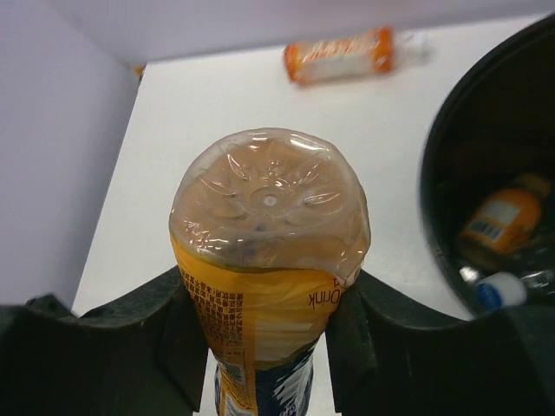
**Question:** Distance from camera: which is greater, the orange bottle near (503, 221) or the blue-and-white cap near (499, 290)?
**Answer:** That would be the orange bottle.

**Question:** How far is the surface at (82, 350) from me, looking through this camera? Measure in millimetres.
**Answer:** 48 millimetres from the camera.

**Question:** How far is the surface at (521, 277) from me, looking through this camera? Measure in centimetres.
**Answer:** 31.5 centimetres from the camera.

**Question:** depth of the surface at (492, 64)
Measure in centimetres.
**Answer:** About 22.4 centimetres.

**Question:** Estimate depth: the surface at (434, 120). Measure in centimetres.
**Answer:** About 22.7 centimetres from the camera.

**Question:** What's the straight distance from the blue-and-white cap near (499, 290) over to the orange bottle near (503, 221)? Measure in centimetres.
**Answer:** About 9.0 centimetres apart.

